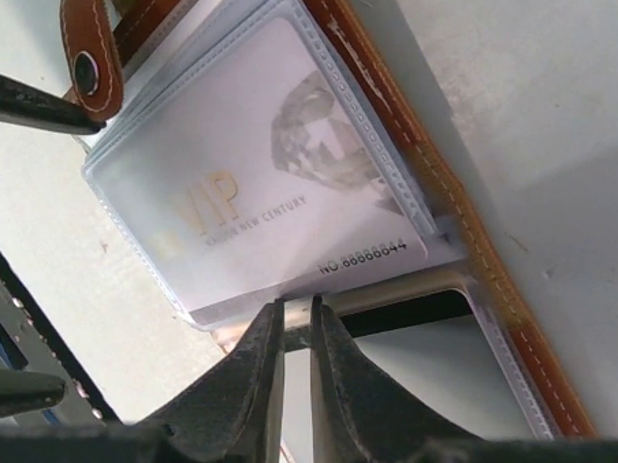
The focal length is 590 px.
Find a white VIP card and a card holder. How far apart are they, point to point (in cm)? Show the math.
White VIP card: pixel (235, 179), depth ≈ 13.3 cm
Card holder: pixel (99, 49), depth ≈ 12.9 cm
Difference in the image plane ≈ 4.1 cm
Depth difference = 13.3 - 12.9 = 0.4 cm
Straight-line distance = √(difference in the image plane² + depth difference²) = √(4.1² + 0.4²) = 4.1 cm
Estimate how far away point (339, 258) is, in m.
0.128
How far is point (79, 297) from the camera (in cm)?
24.4
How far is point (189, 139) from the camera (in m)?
0.135
